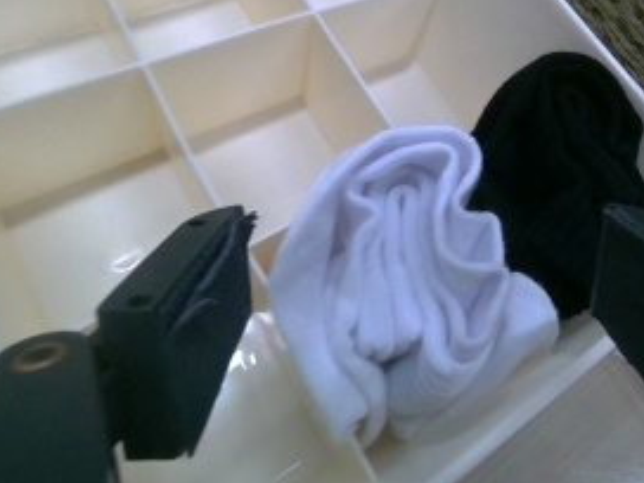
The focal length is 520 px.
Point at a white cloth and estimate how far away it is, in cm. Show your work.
Location: (410, 318)
Opposite edges: (339, 160), (463, 408)
Span in the image = √((463 − 339)² + (408 − 160)²) = 277 px
True span ≈ 6.4 cm
Distance = focal length × true span ÷ span in the image = 520 × 6.4 ÷ 277 = 12.0 cm
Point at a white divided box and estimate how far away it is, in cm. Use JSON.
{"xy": [136, 67], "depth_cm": 14.6}
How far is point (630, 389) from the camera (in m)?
0.19
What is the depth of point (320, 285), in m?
0.12
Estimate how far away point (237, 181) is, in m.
0.19
